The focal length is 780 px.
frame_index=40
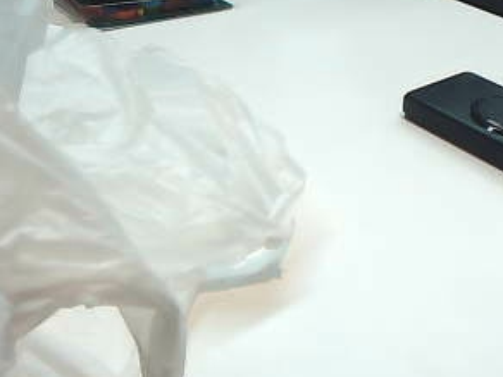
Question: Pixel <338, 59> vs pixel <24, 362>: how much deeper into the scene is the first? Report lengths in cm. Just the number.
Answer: 30.3

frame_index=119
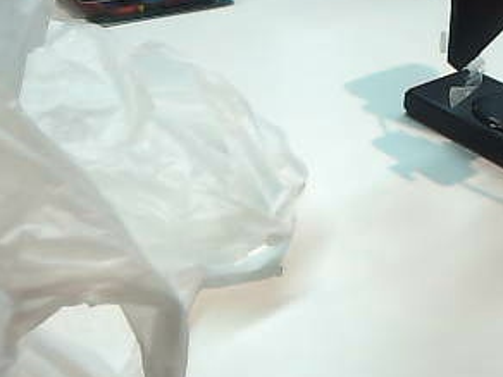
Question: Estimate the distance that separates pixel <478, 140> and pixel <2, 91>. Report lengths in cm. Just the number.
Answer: 32.3

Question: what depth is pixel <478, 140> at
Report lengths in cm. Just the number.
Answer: 46.7

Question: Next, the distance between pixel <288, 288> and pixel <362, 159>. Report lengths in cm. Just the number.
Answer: 13.0

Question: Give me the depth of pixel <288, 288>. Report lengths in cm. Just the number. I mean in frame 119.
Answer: 36.2

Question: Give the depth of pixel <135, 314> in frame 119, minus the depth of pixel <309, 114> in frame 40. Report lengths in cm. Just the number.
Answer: -28.6

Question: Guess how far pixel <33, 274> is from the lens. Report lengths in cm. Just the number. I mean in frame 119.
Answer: 21.0

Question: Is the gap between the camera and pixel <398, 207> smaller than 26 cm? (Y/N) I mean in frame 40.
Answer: N.

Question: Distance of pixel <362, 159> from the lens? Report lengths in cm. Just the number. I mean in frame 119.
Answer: 46.4

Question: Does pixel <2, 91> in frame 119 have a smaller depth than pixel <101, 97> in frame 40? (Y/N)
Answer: Y.

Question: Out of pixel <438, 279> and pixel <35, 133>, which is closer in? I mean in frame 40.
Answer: pixel <35, 133>

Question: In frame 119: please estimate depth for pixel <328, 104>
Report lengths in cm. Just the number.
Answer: 52.4

